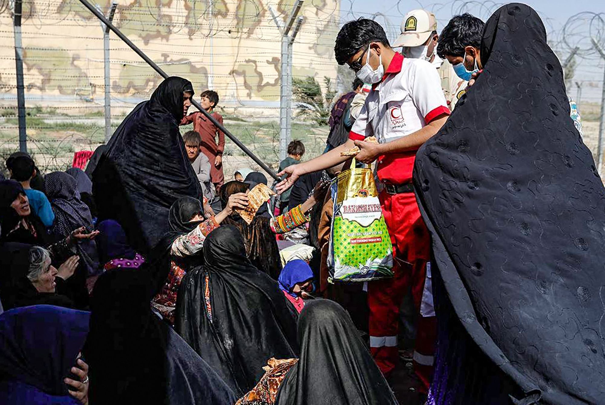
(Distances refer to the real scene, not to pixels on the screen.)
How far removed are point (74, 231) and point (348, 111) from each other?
2165 millimetres

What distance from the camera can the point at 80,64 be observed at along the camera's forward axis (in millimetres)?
19359

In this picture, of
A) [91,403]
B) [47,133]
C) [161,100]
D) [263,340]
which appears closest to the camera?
[91,403]

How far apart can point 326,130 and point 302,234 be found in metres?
6.80

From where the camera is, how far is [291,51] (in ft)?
27.3

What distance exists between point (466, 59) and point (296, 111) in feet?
35.5

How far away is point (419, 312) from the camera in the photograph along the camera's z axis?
3.80 m

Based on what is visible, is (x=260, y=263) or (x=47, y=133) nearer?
(x=260, y=263)

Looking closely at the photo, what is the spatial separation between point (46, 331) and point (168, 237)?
6.18 feet

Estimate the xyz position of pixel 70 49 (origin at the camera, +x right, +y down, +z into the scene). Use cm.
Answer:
(-623, -410, 1875)

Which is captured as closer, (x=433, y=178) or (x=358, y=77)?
(x=433, y=178)

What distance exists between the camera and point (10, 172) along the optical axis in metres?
6.22

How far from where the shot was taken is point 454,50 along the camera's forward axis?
13.8 ft

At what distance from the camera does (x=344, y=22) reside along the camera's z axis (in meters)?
8.26

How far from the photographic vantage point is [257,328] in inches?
152

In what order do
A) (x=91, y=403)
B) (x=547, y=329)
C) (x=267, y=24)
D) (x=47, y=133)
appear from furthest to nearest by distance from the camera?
(x=47, y=133) → (x=267, y=24) → (x=91, y=403) → (x=547, y=329)

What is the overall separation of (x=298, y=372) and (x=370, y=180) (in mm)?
1546

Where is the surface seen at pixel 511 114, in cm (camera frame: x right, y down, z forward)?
(73, -31, 245)

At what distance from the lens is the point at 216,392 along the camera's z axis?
309 centimetres

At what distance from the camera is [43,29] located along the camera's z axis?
19.2 meters

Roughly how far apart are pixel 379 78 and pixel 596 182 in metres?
1.63

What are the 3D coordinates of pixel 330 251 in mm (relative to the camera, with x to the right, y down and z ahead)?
(155, 270, 3838)
